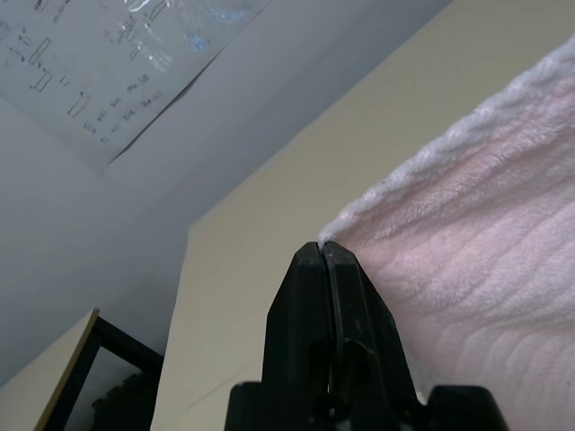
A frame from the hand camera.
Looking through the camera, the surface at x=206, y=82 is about 115.1 cm away.
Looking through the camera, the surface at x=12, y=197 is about 126.0 cm away.
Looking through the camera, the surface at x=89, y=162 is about 123.8 cm away.
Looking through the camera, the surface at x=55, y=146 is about 119.9 cm away.
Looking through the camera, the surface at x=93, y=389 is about 185.2 cm away.
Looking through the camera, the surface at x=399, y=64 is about 76.7 cm away.
